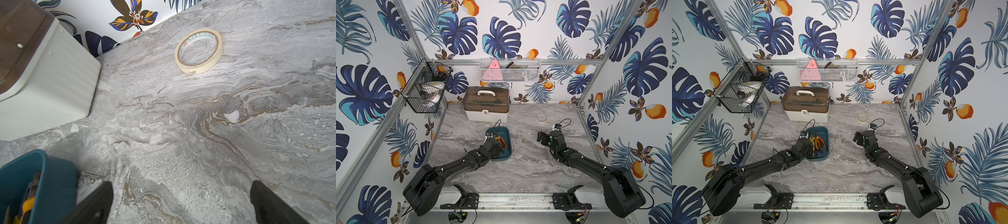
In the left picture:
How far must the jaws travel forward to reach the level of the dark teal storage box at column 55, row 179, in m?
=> 0.090 m ahead.
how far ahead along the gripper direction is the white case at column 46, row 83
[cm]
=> Around 18.9 cm forward.
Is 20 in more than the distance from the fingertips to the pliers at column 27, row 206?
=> Yes.
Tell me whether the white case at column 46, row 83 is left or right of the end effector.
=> Confirmed: left.
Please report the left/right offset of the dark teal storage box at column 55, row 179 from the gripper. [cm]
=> Estimate: 20.5 cm to the left.
